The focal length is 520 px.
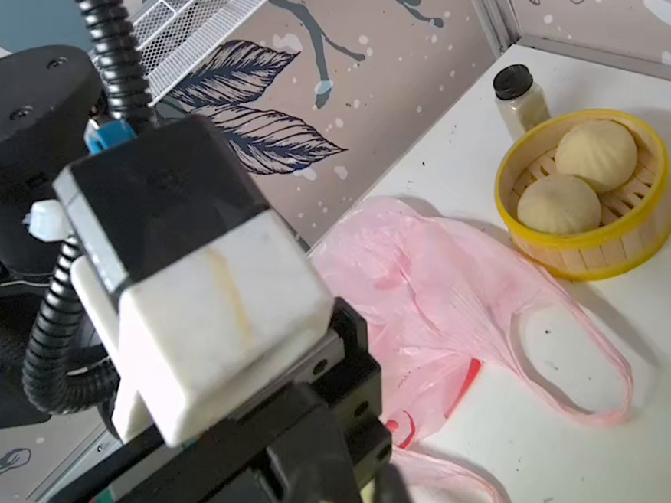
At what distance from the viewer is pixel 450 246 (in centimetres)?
59.9

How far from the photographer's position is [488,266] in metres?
0.557

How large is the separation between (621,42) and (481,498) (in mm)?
559

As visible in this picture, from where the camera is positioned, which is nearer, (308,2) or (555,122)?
(555,122)

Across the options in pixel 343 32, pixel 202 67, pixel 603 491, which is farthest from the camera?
pixel 343 32

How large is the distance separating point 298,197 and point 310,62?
0.195m

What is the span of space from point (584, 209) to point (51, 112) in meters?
0.463

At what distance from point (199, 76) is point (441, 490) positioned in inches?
20.48

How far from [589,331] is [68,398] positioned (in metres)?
0.449

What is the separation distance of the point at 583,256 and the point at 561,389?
115 mm

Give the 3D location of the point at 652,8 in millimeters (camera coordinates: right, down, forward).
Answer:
(381, -272, 588)

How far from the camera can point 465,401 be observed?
520mm

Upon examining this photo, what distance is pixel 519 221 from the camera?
0.523 meters

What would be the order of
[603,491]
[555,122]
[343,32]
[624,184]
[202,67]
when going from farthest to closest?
[343,32] > [202,67] > [555,122] > [624,184] > [603,491]

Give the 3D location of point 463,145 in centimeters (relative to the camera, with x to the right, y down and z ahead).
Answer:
(18.1, -14.1, 71.1)

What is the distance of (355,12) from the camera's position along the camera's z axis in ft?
2.315

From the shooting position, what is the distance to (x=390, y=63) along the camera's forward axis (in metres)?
0.767

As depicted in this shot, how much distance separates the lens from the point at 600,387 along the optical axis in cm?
45.9

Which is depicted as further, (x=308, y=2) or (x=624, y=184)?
(x=308, y=2)

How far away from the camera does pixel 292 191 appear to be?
2.597ft

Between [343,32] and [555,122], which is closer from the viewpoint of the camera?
[555,122]

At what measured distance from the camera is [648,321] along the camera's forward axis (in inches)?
18.32

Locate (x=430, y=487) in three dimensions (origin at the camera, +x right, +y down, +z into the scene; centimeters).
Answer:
(8.7, 19.5, 49.0)
